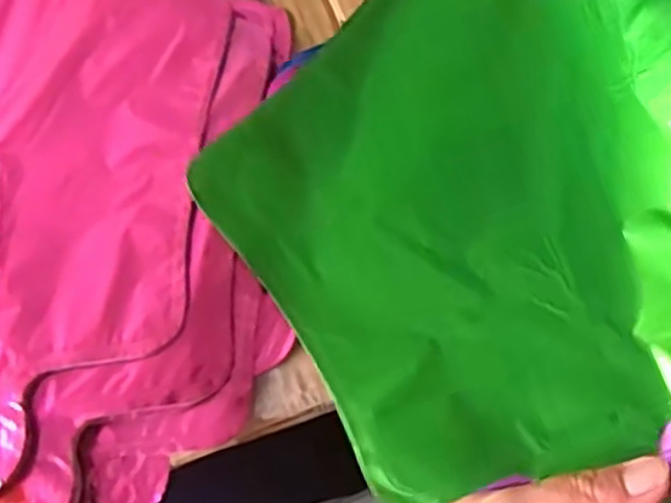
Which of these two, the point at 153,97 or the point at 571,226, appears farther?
the point at 153,97

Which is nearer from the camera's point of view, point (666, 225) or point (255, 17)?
point (666, 225)

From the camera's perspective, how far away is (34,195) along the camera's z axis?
0.325 meters

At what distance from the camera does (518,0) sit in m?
0.328

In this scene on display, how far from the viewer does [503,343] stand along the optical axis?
0.949 feet

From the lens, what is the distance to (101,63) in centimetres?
34.0

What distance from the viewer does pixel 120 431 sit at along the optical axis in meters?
0.303

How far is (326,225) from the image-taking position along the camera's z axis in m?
0.312

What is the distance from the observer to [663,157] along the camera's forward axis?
0.285 m

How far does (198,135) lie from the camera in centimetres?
32.6

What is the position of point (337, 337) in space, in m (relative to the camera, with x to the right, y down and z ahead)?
(0.002, 0.033, 0.300)

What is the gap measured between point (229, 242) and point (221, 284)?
0.057 feet

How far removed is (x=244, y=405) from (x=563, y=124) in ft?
0.568

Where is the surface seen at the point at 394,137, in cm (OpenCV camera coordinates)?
(2.6, -4.9, 32.1)

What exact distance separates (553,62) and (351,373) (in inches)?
6.27

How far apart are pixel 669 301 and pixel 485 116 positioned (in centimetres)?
11.1

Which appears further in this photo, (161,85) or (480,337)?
(161,85)

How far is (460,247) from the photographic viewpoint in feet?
0.999

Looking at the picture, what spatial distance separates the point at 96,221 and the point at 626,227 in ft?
0.697

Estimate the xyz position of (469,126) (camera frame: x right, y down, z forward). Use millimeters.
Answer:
(59, -55, 320)

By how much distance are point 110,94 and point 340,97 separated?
0.098m
